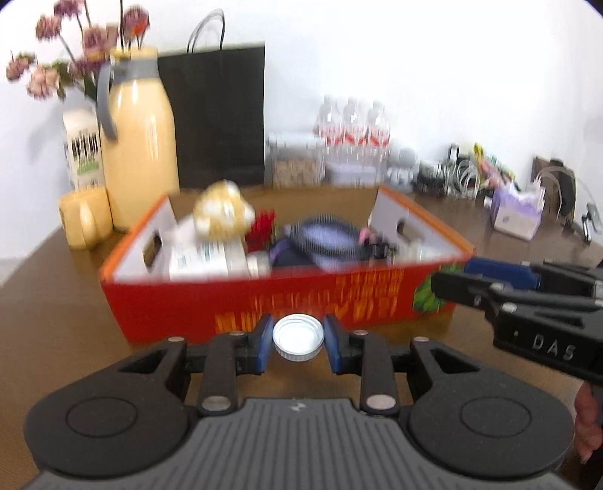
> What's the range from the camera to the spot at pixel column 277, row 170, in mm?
Approximately 562 millimetres
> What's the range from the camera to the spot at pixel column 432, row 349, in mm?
Approximately 86 millimetres
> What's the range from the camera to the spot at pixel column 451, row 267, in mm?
Approximately 227 millimetres
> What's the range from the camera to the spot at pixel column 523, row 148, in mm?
Approximately 784 millimetres
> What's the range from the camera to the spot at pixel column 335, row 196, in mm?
Approximately 418 millimetres
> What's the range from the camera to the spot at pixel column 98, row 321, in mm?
Approximately 229 millimetres
